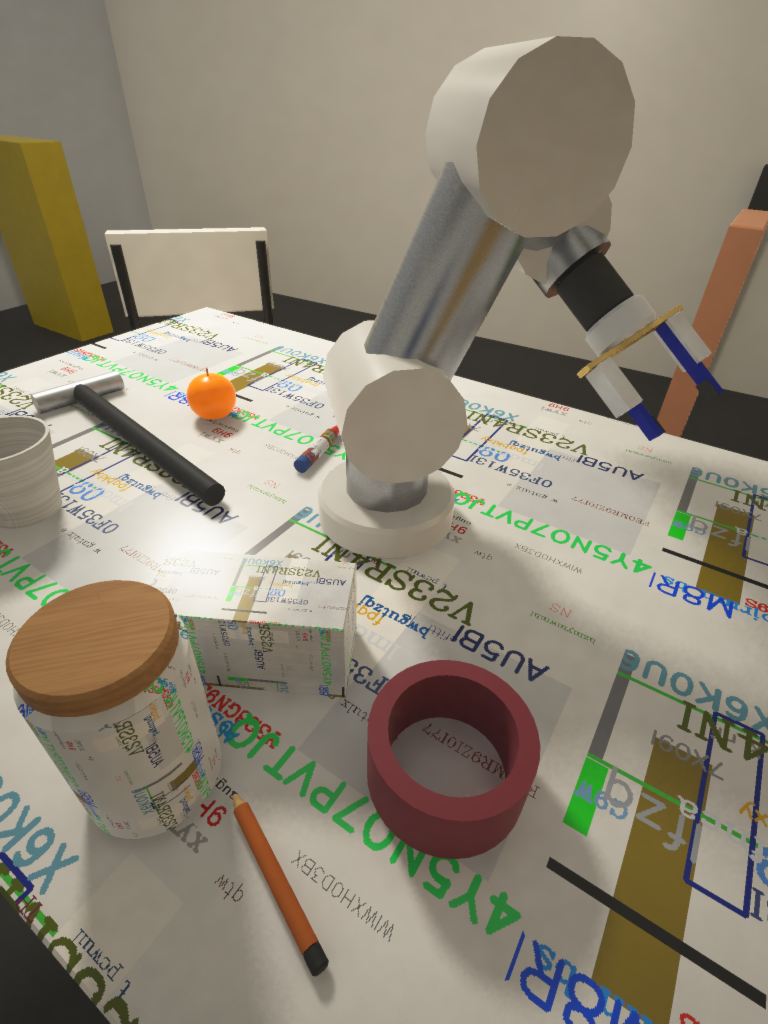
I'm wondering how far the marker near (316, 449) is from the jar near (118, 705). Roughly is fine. 16 inches
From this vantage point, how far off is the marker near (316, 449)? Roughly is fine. 25 inches
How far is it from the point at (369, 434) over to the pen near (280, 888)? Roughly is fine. 12 inches
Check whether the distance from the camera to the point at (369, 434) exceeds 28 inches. no
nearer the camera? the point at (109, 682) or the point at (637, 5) the point at (109, 682)
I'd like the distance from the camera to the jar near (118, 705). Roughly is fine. 10 inches
